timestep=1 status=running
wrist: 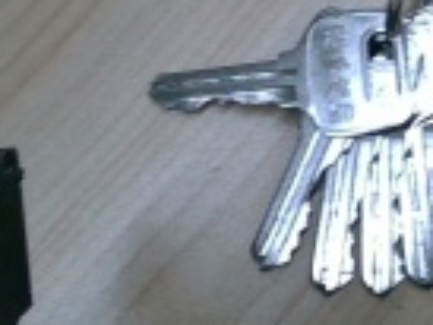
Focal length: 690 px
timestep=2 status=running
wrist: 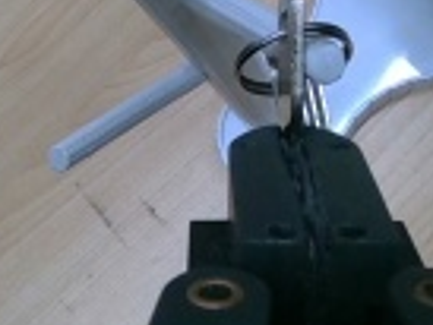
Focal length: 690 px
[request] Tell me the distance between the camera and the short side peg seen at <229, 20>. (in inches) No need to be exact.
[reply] Approximately 5in
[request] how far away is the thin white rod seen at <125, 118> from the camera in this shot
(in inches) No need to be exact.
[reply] Approximately 7in
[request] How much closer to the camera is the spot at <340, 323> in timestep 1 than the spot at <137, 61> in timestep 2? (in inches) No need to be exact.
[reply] 9in
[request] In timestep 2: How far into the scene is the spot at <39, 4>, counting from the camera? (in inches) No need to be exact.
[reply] Approximately 15in
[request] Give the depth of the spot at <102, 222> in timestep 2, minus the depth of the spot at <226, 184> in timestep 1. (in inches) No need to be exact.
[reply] 8in
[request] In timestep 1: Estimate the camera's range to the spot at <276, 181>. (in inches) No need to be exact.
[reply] Approximately 5in
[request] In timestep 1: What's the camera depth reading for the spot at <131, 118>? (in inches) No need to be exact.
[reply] Approximately 6in
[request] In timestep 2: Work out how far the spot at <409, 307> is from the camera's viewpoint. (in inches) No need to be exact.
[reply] Approximately 3in
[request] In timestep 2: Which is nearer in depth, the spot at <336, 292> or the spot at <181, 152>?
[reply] The spot at <336, 292>
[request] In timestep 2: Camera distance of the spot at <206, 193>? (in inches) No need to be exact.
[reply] Approximately 13in
